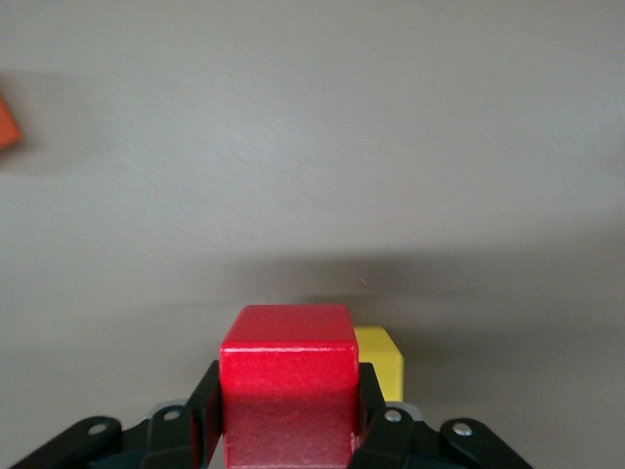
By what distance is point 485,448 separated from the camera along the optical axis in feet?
0.319

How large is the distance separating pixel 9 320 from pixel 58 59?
18.0 cm

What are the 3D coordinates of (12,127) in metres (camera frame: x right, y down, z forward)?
(-0.181, -0.066, 0.224)

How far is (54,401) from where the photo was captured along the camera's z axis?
264 mm

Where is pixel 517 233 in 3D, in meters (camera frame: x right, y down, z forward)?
(0.141, -0.004, 0.263)

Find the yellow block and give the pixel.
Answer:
(380,362)

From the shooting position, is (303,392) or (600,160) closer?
(303,392)

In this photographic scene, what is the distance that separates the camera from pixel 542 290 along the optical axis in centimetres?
26.7

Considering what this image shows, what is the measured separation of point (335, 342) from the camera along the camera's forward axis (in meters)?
0.136

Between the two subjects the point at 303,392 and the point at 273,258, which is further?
the point at 273,258

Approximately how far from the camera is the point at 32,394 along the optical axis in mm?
263

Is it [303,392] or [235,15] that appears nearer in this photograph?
[303,392]

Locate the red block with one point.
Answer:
[288,383]

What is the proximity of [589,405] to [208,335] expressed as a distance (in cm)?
28.0

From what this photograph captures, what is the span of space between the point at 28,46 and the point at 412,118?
257mm

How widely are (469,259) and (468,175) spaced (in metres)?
0.058

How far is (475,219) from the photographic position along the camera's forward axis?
0.859ft

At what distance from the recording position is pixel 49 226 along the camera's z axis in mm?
255

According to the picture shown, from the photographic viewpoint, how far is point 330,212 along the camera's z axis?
0.259m
